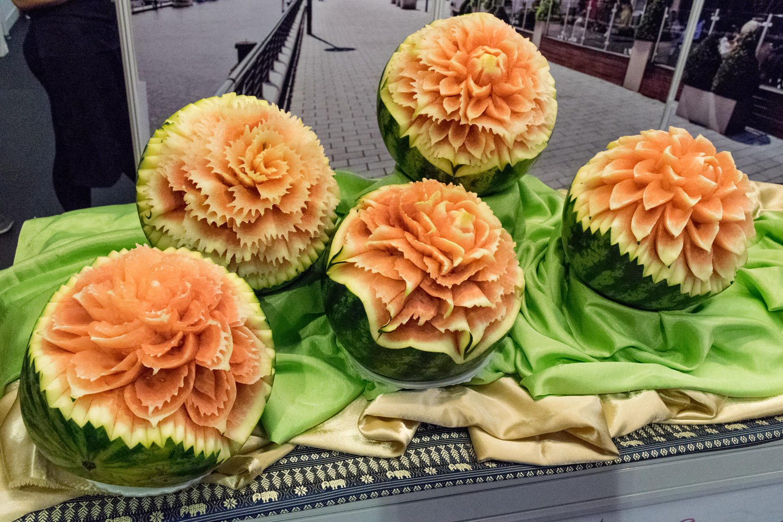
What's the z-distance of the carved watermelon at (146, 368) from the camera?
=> 520 mm.
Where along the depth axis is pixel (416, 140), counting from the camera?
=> 719 mm.
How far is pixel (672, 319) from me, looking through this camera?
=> 729 mm.
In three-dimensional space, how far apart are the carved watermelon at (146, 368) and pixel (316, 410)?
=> 207 mm.
